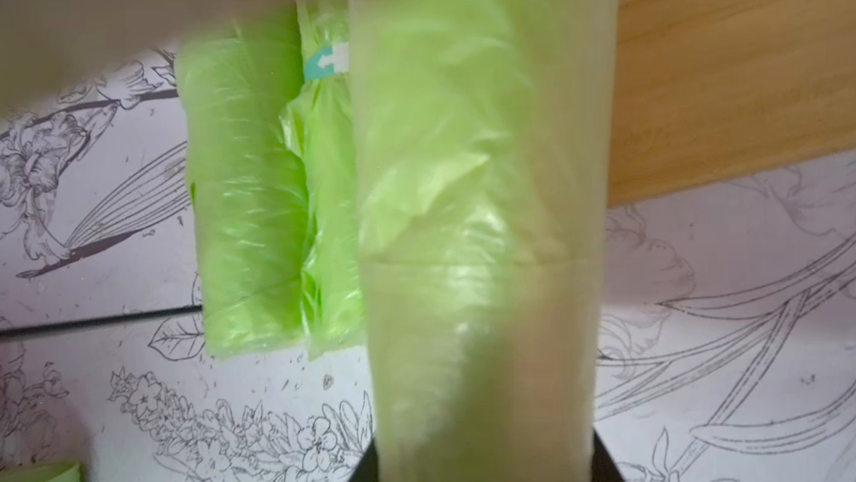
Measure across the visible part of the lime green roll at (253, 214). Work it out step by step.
Real size ~ 11.6 cm
Opposite edges: (235, 22), (267, 350)
Apparent size = sqrt((267 - 235)**2 + (350 - 22)**2) = 330 px
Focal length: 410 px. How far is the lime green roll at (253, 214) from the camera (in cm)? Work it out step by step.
Depth = focal length * real size / apparent size = 410 * 11.6 / 330 = 14.4 cm
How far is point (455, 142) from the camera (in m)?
0.062
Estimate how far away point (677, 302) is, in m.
0.162
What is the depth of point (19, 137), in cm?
27.2
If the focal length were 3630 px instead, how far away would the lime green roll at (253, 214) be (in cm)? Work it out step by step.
Depth = focal length * real size / apparent size = 3630 * 11.6 / 330 = 127.6 cm
